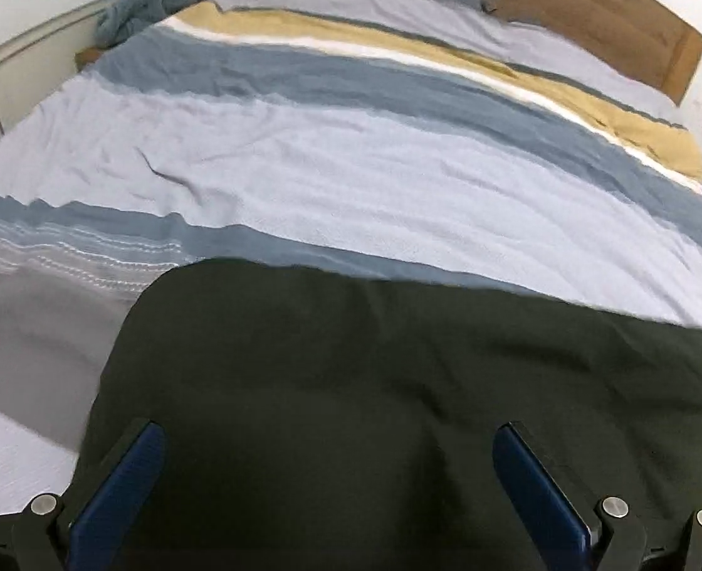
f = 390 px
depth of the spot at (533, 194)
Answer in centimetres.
50
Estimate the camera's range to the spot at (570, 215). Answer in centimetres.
49
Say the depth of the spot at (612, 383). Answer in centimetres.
14
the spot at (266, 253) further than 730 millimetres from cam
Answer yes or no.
No
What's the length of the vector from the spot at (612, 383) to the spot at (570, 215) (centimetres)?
43
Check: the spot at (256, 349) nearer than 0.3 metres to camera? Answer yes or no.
Yes
